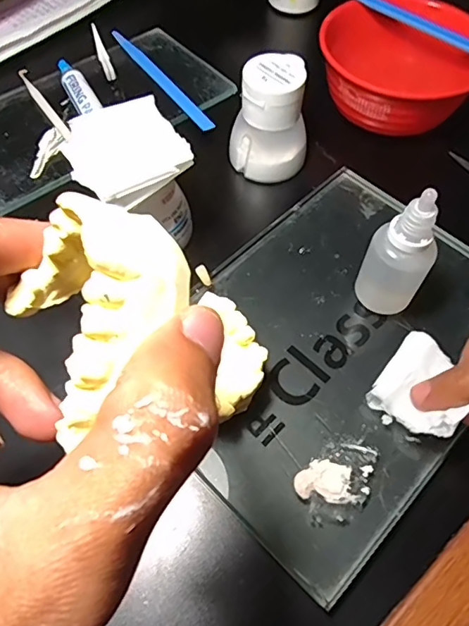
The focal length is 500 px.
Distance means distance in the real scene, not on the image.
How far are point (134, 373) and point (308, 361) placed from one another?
0.571 ft

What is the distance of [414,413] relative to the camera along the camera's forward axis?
22.5cm

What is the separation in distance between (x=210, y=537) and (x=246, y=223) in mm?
214

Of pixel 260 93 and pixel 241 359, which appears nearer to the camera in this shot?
pixel 241 359

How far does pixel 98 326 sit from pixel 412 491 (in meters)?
0.180

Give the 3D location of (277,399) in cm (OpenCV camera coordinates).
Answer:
(2.1, 4.3, 24.7)

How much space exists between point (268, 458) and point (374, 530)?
55 mm

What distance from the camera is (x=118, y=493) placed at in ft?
0.274

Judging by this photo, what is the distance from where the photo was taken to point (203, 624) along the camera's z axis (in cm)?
20.5

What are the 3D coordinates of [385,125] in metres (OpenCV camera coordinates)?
(0.099, -0.122, 0.325)

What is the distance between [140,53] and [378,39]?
6.97 inches

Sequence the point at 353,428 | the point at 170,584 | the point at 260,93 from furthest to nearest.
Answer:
the point at 260,93, the point at 353,428, the point at 170,584

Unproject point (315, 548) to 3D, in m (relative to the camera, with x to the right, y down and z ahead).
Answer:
(0.035, 0.100, 0.212)

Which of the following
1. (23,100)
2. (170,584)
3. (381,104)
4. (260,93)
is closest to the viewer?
(170,584)

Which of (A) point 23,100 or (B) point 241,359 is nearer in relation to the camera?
(B) point 241,359

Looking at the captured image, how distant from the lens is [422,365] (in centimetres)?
23.8

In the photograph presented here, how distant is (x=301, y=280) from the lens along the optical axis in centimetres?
27.9

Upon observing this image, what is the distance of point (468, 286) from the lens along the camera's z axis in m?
0.283

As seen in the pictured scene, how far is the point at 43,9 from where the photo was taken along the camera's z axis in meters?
0.399

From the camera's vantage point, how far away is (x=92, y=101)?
1.097ft

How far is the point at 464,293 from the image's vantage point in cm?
28.1

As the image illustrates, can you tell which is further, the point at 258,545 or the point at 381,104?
the point at 381,104

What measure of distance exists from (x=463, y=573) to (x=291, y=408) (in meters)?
0.099
